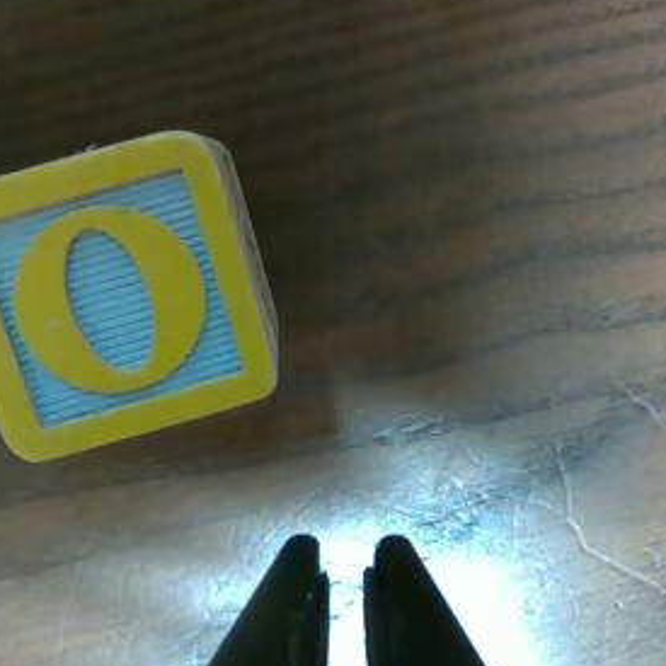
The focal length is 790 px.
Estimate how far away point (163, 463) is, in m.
0.12
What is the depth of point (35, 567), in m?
0.12
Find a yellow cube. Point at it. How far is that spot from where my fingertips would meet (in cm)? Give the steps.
Where the fingertips would meet: at (332, 581), depth ≈ 9.5 cm
Yellow cube: at (95, 245), depth ≈ 8.1 cm
Forward = object depth - fingertip depth = 8.1 - 9.5 = -1.4 cm
Right of the fingertips ≈ -2.4 cm
Down from the fingertips ≈ -4.0 cm
Straight-line distance = √(forward² + right² + down²) = √((-1.4)² + (-2.4)² + (-4.0)²) = 4.9 cm
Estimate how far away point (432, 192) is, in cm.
11.2
